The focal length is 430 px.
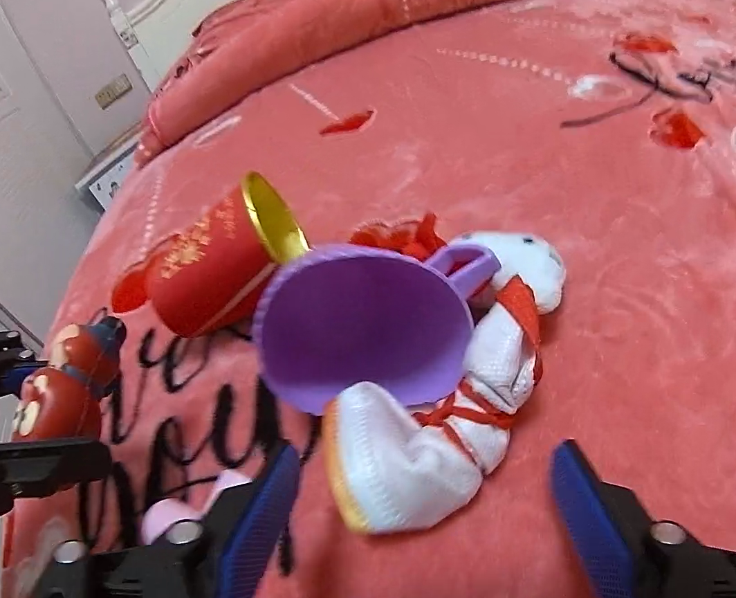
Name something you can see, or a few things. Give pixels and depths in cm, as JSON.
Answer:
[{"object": "purple cup", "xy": [360, 333], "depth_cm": 14.5}, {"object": "white plush", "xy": [422, 464], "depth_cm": 11.7}]

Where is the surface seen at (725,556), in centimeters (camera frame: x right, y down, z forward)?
(7.0, 5.0, 5.0)

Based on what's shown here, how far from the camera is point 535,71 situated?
0.35 m

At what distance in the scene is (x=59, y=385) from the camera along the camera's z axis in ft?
0.41

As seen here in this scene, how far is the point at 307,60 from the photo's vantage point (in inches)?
25.98

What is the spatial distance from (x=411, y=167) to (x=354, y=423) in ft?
0.68

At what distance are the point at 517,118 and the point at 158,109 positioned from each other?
0.63 meters

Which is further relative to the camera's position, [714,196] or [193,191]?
[193,191]

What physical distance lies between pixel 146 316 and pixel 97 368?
15.9cm

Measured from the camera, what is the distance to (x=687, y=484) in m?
0.10

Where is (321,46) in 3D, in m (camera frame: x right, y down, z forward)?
(-0.092, -0.438, 0.645)

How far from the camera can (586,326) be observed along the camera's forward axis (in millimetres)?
153

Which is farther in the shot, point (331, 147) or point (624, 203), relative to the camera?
point (331, 147)

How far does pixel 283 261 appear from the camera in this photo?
0.658 ft

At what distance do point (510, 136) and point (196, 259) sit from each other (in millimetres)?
219

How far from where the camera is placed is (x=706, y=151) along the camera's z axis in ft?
0.65

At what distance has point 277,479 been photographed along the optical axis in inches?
3.88

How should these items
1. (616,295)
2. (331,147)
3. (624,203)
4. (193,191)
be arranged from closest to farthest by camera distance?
(616,295)
(624,203)
(331,147)
(193,191)
